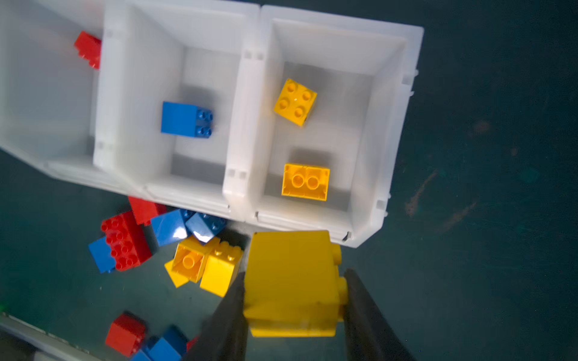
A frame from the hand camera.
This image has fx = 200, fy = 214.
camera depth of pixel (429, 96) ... 21.9 centimeters
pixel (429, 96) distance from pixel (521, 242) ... 18.2 centimeters
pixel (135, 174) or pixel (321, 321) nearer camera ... Pixel (321, 321)
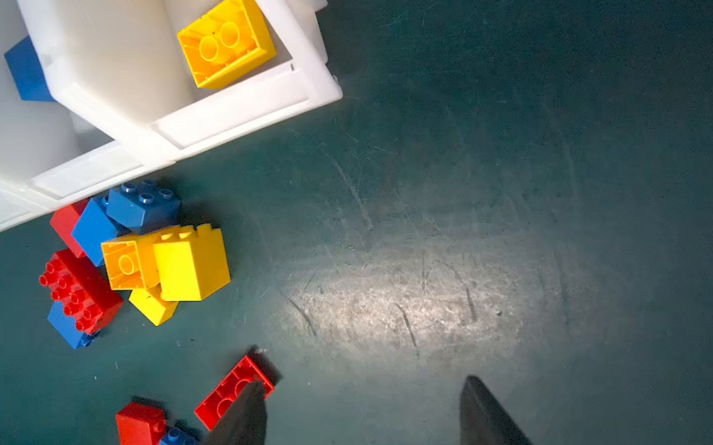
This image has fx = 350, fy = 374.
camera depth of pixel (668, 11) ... 15.6 centimeters
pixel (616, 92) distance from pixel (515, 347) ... 13.8 centimeters
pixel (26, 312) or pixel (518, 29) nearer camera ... Pixel (518, 29)
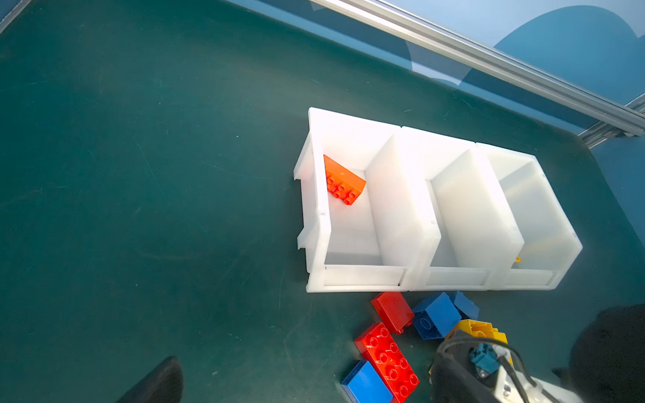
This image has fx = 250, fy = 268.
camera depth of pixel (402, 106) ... 47.9 centimeters
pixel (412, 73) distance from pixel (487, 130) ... 18.7 centimeters
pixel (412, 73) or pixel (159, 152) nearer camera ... Pixel (159, 152)
